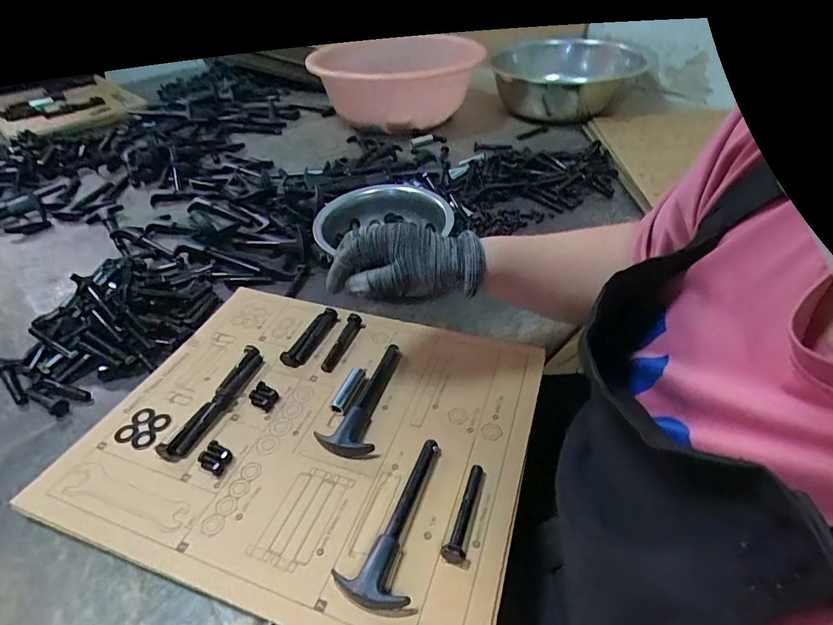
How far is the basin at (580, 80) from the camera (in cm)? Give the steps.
Endpoints: (492, 70), (649, 64)
Actual size ≈ 35.3 cm
Size in pixels = √((649 - 492)² + (70 - 64)²) = 157 px
Focal length ≈ 460 px
Distance from the camera = focal length · actual size / size in pixels = 460 · 35.3 / 157 = 103.4 cm
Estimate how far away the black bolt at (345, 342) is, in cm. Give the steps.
Endpoints: (359, 316), (323, 371)
Actual size ≈ 7.0 cm
Size in pixels = √((359 - 323)² + (371 - 316)²) = 66 px
Distance from the camera = focal length · actual size / size in pixels = 460 · 7.0 / 66 = 48.8 cm
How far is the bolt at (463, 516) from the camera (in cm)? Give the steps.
Endpoints: (474, 465), (451, 564)
Actual size ≈ 7.7 cm
Size in pixels = √((474 - 451)² + (564 - 465)²) = 102 px
Distance from the camera = focal length · actual size / size in pixels = 460 · 7.7 / 102 = 34.7 cm
